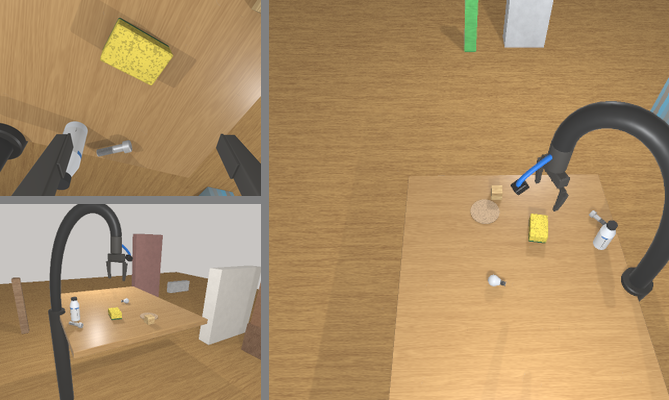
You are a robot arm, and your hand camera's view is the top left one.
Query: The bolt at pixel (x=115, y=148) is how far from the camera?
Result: 41.1 centimeters
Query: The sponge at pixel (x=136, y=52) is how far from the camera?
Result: 27.3 centimeters
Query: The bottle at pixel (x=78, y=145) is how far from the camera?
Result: 35.1 centimeters
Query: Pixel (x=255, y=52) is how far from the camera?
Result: 31.4 centimeters
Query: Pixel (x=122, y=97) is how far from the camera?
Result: 36.0 centimeters
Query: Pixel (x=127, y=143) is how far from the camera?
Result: 40.6 centimeters
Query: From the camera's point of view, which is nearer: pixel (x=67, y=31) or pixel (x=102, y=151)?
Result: pixel (x=67, y=31)
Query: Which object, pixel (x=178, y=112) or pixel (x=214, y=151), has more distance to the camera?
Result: pixel (x=214, y=151)
